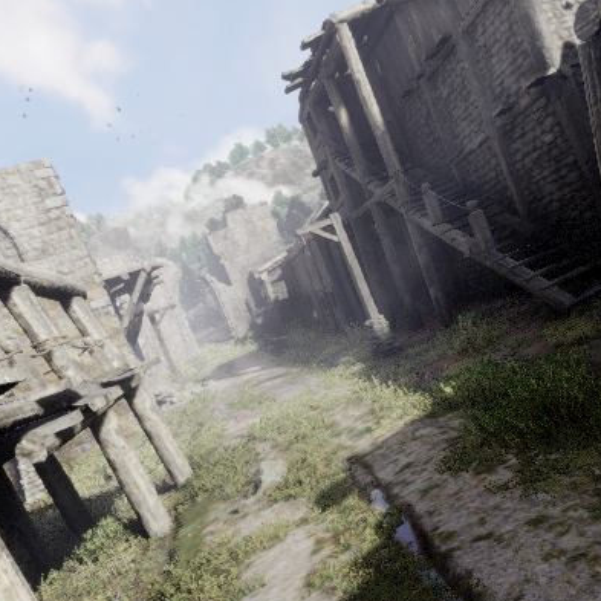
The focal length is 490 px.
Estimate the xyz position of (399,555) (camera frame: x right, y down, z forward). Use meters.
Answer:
(0.86, 2.18, 3.99)

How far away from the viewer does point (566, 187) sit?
479 inches

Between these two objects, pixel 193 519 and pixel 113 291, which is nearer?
pixel 193 519

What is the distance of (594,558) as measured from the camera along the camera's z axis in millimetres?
2953

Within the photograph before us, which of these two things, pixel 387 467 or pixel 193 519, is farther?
pixel 193 519

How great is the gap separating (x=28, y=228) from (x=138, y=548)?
15622 millimetres

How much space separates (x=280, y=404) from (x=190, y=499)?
16.5 feet

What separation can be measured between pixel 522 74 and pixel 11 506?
14429 mm

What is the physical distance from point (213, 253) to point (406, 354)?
3782 cm

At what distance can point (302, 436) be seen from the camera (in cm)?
940

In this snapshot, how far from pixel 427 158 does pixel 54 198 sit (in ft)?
46.8

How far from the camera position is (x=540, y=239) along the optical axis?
13275 millimetres

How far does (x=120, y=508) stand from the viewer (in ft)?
35.6

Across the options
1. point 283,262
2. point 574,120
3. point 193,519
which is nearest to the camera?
point 193,519

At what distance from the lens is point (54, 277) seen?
9.38 metres

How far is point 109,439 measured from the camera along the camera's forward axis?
8.01 m

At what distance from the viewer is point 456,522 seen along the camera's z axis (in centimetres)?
415

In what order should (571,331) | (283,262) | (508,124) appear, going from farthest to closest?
(283,262) → (508,124) → (571,331)

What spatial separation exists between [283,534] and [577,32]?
899 centimetres

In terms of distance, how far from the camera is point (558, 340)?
8.71m

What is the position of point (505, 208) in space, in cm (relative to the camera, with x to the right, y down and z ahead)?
(607, -267, 1417)

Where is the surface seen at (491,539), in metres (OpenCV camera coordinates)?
(1.52, 1.90, 3.68)

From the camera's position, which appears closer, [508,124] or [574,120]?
[574,120]
